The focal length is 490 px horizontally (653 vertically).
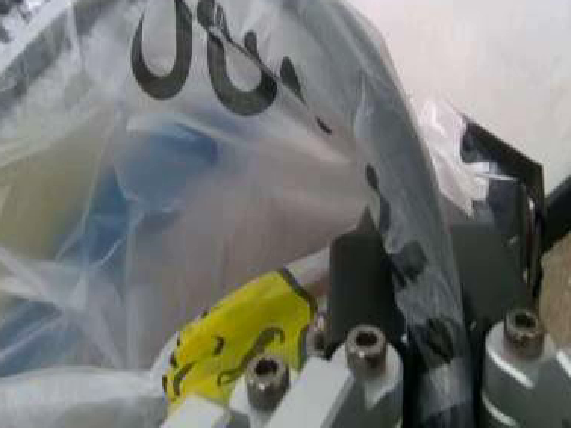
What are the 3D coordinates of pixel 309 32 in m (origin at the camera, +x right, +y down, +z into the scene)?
(0.006, -0.031, 0.112)

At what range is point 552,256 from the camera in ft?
1.717

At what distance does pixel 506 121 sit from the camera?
0.470 m

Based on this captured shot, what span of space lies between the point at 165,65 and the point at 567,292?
0.488m

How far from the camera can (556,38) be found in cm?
45.1

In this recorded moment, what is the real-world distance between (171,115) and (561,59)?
443mm

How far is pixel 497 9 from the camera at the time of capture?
1.401 ft

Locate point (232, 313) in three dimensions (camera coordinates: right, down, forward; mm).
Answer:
(-16, 23, 154)

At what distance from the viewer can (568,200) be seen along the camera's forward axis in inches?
20.27

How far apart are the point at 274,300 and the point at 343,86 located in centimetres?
6.1

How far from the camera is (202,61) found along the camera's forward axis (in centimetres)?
14.1

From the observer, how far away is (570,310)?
0.478 meters

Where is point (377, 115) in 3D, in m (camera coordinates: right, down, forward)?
(0.020, -0.016, 0.106)

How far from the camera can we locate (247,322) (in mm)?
151

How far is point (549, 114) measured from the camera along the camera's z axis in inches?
18.82
